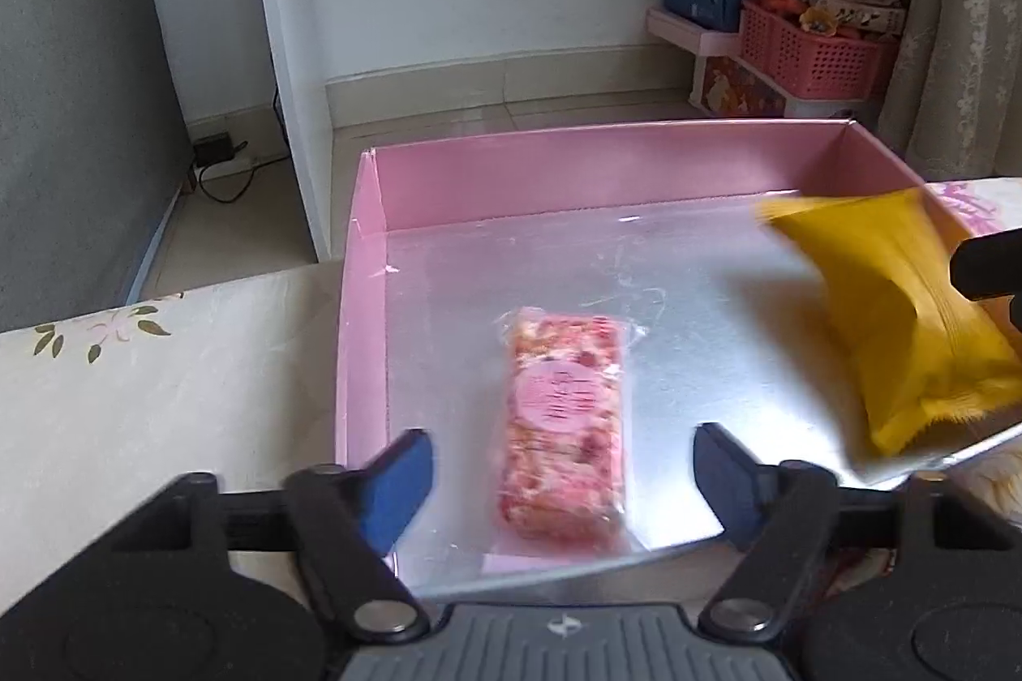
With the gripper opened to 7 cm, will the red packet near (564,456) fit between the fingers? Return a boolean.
true

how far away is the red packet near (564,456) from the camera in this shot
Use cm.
16 cm

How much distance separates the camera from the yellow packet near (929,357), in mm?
178 mm

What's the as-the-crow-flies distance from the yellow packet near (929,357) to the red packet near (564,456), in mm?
128 mm

